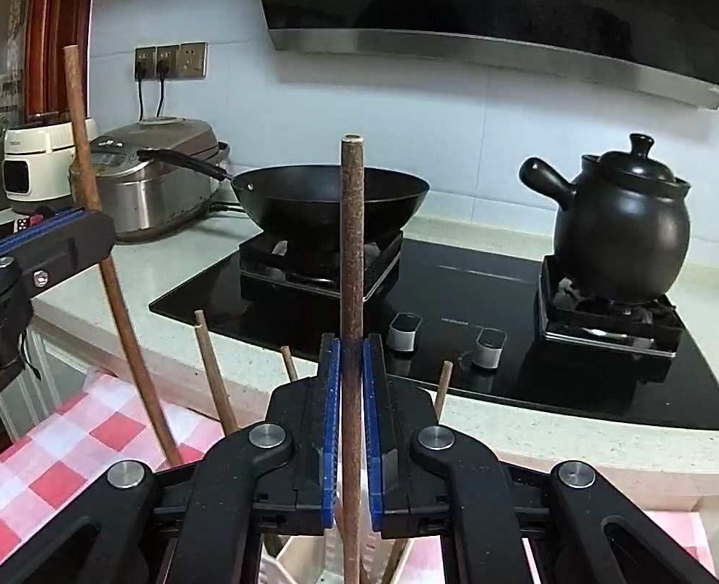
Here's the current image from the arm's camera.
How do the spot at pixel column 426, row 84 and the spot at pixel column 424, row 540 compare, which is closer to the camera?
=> Pretty sure it's the spot at pixel column 424, row 540.
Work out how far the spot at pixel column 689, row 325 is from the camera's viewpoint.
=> Depth: 24.2 in.
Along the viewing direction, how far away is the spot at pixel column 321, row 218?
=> It's roughly 23.2 in from the lens.
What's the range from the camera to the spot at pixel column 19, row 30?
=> About 35.0 in.
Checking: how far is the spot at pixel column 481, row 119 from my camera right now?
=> Approximately 32.7 in.
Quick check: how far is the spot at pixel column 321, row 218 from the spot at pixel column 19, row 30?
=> About 48.1 in apart.
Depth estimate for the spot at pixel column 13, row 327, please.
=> Close to 3.4 in.
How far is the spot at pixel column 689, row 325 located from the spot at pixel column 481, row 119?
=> Roughly 22.1 in in a straight line.
